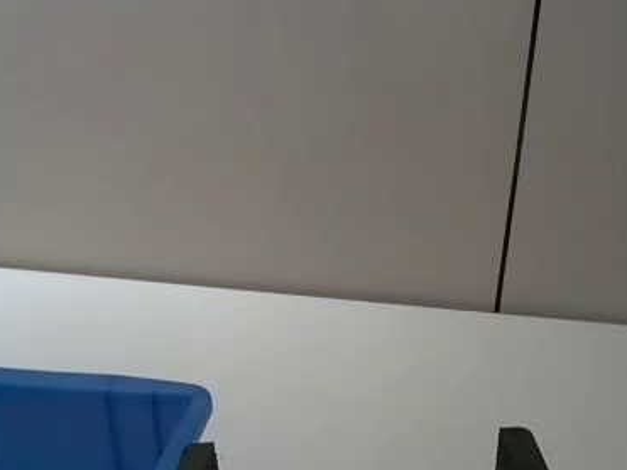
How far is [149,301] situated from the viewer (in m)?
0.558

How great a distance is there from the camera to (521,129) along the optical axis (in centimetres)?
49.8

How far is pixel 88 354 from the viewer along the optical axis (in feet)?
1.588

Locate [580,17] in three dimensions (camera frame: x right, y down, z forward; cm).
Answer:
(18.3, -14.9, 45.9)

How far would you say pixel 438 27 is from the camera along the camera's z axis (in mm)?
481

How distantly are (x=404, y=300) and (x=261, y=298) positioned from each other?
0.400 feet

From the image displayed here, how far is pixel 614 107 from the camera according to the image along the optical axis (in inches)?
18.67

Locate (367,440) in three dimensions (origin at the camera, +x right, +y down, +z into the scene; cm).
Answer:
(3.3, 12.5, 39.6)

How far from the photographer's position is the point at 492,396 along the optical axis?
1.422ft

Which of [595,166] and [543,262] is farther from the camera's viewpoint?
[543,262]

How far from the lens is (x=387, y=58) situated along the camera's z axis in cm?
49.6

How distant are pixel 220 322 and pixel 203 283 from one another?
0.077 m

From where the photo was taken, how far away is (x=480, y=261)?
0.538m

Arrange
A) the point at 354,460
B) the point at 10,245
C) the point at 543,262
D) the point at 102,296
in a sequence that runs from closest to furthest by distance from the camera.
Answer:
the point at 354,460
the point at 543,262
the point at 102,296
the point at 10,245

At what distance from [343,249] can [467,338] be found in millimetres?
129

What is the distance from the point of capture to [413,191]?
529mm

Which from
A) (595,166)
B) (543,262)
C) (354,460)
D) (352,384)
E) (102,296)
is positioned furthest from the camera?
(102,296)

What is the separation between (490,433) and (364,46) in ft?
0.941

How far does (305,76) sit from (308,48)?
0.021 metres

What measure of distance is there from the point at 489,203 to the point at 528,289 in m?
0.082

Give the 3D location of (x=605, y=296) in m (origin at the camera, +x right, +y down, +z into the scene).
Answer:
(0.238, 0.050, 0.529)

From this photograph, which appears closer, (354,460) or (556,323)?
(354,460)

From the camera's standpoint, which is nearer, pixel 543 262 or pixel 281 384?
pixel 281 384
